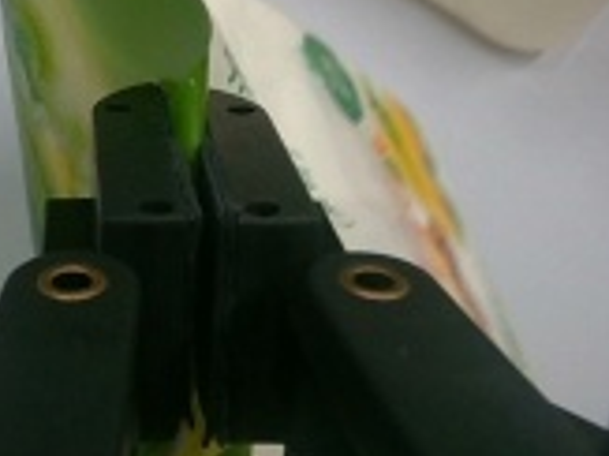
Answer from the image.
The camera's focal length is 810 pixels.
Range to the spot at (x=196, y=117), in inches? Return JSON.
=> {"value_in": 4.5}
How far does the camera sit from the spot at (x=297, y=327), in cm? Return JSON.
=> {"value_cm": 8.2}
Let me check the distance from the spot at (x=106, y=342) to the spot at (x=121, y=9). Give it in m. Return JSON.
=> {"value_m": 0.067}
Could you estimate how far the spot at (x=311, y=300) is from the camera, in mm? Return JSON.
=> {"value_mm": 79}
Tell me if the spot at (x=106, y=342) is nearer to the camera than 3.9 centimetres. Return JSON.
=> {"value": false}
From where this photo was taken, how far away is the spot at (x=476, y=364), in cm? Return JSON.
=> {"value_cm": 7.2}
